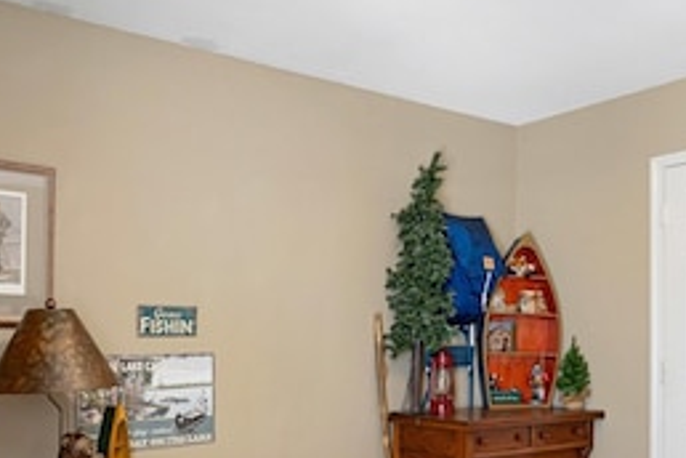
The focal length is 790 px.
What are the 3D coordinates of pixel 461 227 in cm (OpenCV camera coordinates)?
(62, 1, 436)

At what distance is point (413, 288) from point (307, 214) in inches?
25.5

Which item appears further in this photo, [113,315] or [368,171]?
[368,171]

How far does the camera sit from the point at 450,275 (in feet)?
13.7

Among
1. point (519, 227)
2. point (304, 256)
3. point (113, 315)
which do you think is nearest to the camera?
point (113, 315)

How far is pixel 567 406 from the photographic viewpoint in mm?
4308

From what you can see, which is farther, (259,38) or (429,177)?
(429,177)

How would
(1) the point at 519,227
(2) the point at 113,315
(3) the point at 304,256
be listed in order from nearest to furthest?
1. (2) the point at 113,315
2. (3) the point at 304,256
3. (1) the point at 519,227

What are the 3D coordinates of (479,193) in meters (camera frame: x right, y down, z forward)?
(0.75, -0.17, 4.61)

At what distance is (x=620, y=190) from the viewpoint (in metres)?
4.33

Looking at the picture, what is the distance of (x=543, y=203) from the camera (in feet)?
15.4

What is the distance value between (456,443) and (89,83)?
2.20 meters

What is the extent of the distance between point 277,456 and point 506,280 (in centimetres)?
173

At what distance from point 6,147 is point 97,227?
440 mm

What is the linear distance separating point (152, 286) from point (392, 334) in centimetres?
130

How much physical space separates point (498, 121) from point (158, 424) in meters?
2.68

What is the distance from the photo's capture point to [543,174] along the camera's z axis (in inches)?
185

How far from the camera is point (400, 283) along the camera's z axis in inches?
159

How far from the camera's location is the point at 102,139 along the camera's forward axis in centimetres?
318

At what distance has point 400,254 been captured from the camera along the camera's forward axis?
13.5 feet

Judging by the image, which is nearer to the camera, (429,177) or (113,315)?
(113,315)

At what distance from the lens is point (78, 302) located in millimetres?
3013

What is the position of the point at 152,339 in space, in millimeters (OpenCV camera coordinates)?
(-788, 457, 3186)
